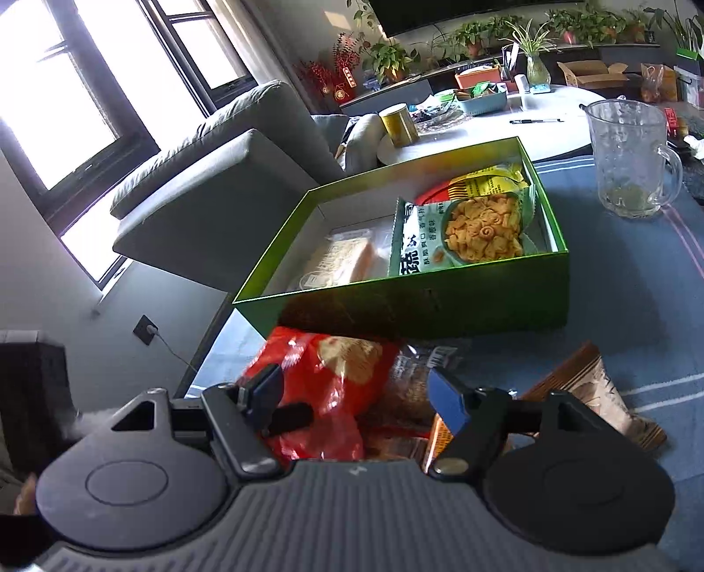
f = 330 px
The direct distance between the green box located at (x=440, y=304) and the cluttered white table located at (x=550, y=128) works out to 0.704 metres.
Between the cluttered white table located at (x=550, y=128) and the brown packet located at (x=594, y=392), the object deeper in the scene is the cluttered white table.
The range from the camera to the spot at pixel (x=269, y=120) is 0.535 metres.
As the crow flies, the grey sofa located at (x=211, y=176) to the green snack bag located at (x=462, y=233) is 0.447 metres.
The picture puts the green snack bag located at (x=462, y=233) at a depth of 0.249 metres.
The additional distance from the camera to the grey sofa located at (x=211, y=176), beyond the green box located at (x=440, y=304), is 0.288 metres.
